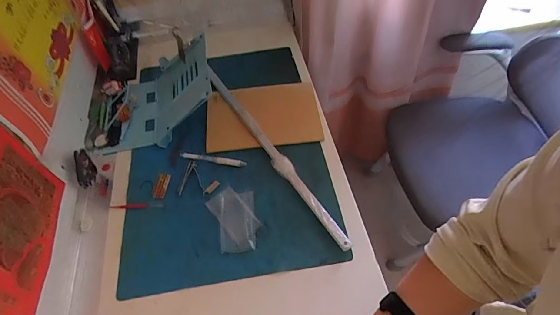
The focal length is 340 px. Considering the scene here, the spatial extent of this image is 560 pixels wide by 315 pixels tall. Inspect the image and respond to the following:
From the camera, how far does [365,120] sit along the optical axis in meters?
1.212

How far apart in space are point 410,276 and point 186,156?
0.467m

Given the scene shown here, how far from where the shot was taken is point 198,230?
0.595 metres

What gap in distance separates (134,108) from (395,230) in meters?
1.111

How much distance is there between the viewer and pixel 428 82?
3.919 feet

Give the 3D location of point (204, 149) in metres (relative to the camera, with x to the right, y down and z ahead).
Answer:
(-0.154, -0.016, 0.684)

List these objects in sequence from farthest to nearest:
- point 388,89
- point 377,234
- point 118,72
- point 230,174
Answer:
1. point 377,234
2. point 388,89
3. point 118,72
4. point 230,174

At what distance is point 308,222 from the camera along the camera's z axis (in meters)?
0.591

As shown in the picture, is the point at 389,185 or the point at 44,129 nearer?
the point at 44,129

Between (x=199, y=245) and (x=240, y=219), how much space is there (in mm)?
83

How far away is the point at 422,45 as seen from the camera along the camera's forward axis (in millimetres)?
977

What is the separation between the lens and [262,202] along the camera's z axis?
0.608 metres

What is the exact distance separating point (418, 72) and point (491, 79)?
247mm

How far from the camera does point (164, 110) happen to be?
73.3cm

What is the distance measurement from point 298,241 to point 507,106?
99.6cm

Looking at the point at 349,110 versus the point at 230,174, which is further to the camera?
the point at 349,110

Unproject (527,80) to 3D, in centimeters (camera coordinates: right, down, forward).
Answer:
(77.7, -24.1, 105.7)

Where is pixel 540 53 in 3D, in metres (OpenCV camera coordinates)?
(0.766, -0.306, 0.988)

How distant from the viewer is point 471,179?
122.0 cm

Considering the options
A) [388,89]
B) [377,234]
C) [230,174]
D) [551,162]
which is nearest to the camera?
[551,162]

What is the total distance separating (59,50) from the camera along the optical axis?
0.643 meters

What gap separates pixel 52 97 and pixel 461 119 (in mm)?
1176

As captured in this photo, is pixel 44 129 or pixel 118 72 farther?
pixel 118 72
